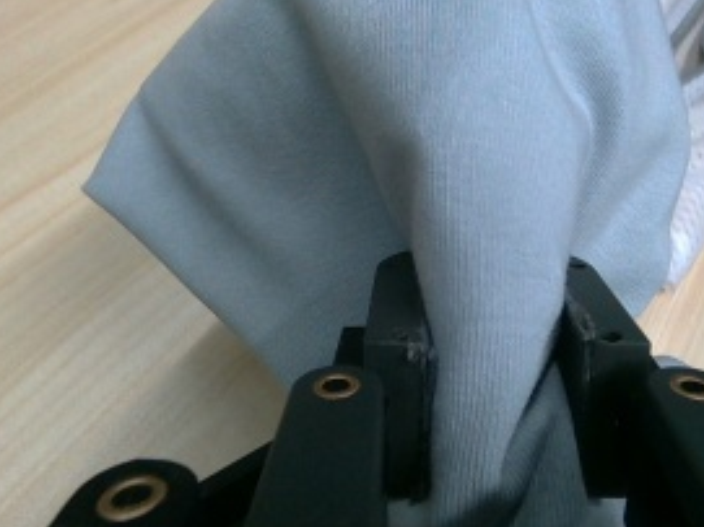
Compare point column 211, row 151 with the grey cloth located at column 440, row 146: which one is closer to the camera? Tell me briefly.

The grey cloth located at column 440, row 146, by the look of it.

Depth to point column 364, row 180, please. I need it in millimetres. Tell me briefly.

Point column 364, row 180 sits about 107 millimetres away.

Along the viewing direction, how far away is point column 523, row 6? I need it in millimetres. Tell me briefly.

Its depth is about 84 millimetres.

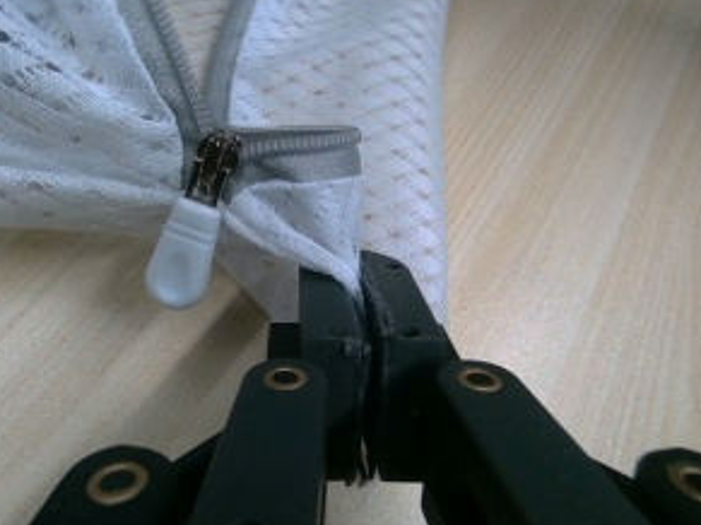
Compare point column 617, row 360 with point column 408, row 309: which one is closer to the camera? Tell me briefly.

Point column 408, row 309, by the look of it.

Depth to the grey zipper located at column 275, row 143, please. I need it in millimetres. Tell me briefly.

The grey zipper located at column 275, row 143 sits about 89 millimetres away.

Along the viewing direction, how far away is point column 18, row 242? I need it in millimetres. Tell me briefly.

Its depth is about 104 millimetres.

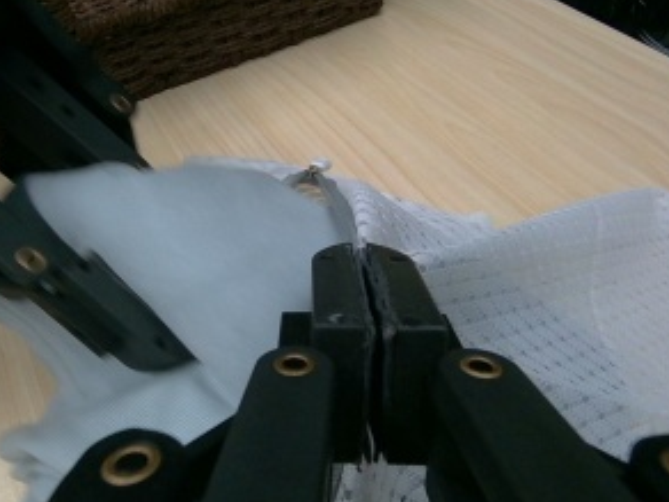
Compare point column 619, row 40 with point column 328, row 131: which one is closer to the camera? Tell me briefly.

Point column 328, row 131, by the look of it.

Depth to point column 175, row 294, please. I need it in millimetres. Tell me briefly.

Point column 175, row 294 sits about 124 millimetres away.

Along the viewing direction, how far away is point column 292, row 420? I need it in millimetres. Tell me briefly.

Its depth is about 59 millimetres.

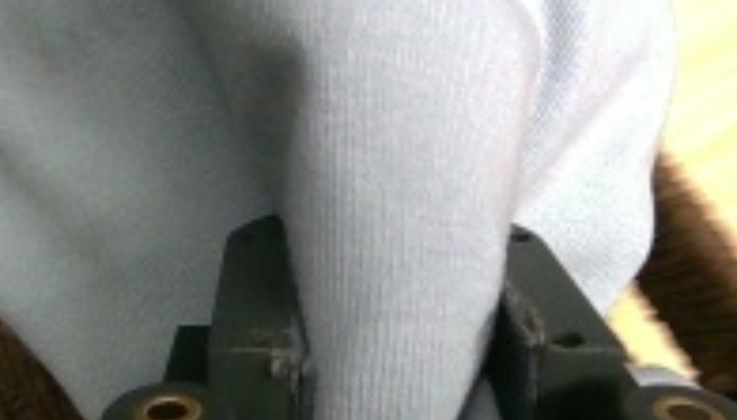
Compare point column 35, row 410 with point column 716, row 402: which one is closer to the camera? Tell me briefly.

Point column 716, row 402, by the look of it.

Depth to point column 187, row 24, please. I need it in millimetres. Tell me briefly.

Point column 187, row 24 sits about 99 millimetres away.

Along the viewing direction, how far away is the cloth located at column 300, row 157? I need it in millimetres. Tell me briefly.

Its depth is about 85 millimetres.

